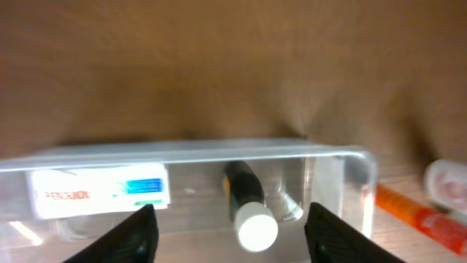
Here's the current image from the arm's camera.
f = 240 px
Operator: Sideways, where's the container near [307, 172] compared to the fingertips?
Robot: Something like 9.4cm right.
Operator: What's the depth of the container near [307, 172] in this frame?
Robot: Around 30.3cm.
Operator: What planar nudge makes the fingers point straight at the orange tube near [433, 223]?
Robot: Adjust 19.8cm right and 11.1cm down.
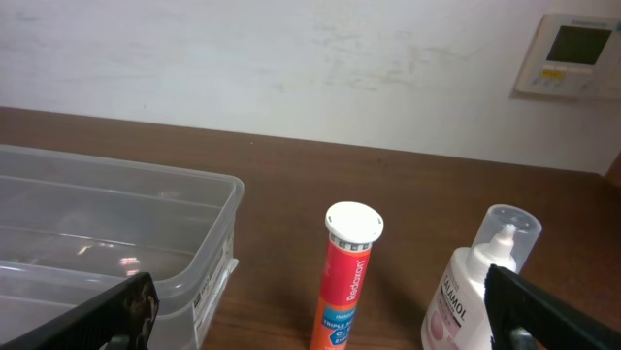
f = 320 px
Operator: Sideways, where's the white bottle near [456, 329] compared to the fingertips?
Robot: Something like 10.3cm right.
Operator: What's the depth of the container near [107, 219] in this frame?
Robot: Around 32.0cm.
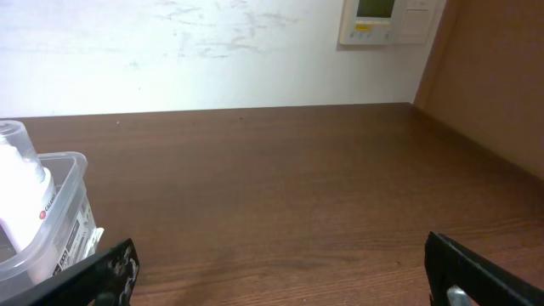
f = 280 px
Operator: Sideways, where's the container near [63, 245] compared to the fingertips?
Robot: Something like 15.9cm left.
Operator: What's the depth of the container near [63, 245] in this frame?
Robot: Around 20.9cm.
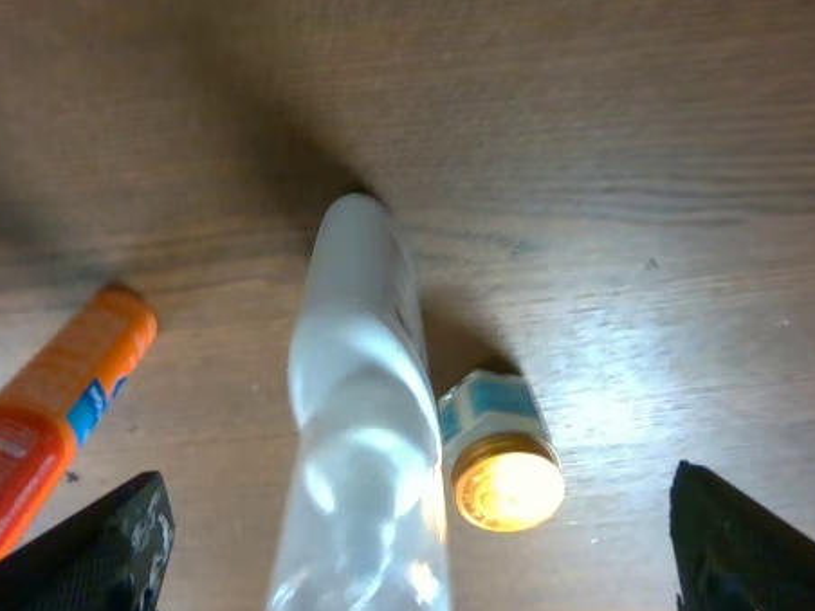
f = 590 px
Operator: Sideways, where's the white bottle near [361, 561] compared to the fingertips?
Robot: Something like 0.6cm left.
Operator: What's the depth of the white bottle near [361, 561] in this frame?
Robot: Around 10.1cm.
